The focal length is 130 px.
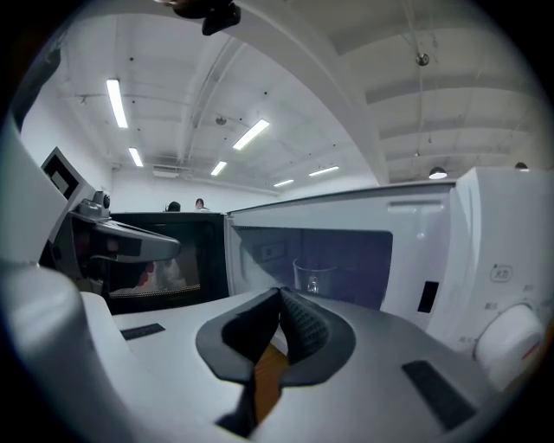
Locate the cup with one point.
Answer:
(312,278)

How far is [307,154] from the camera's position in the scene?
5.17 m

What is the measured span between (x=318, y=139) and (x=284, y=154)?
162.8 centimetres

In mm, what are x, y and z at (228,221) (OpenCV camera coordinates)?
(-116, 0, 283)

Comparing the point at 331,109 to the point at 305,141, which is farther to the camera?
the point at 305,141

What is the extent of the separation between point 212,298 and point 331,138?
5.24 meters

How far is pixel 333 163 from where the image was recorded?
5541 mm

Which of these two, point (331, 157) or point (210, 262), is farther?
point (331, 157)

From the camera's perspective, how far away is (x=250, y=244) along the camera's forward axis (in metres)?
0.34

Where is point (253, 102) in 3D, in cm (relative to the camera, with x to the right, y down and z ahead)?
(-63.5, -287.2, 246.7)

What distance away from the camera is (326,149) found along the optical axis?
486.0 centimetres

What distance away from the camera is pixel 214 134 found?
343.9cm

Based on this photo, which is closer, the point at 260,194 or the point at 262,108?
the point at 262,108

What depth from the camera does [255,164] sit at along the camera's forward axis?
5983 millimetres

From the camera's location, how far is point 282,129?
11.815 ft

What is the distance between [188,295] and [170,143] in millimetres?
5366

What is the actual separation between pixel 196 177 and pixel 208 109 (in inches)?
131.53

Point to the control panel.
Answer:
[495,291]

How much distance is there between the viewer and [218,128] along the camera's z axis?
3212mm
